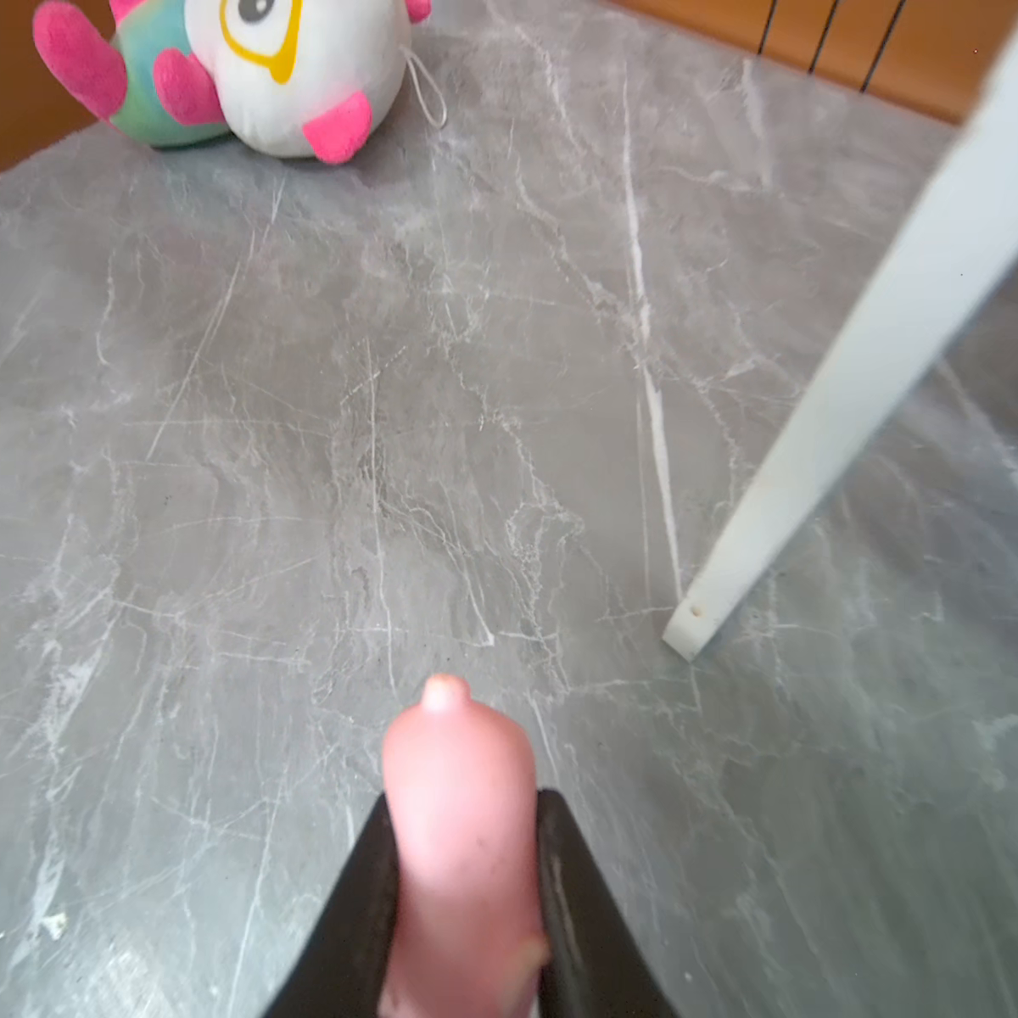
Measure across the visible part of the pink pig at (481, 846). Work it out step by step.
Actual span ≈ 1.9 cm
Edges: (397, 846), (535, 847)
Span in pixels = √((535 - 397)² + (847 - 846)²) = 138 px
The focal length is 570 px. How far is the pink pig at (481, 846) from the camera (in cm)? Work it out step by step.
Distance from the camera = focal length · actual span / span in pixels = 570 · 1.9 / 138 = 7.8 cm
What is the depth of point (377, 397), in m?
0.254
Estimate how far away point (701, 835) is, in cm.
16.7
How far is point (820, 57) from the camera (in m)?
0.365
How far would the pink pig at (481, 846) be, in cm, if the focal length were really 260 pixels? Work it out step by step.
Distance from the camera = focal length · actual span / span in pixels = 260 · 1.9 / 138 = 3.6 cm
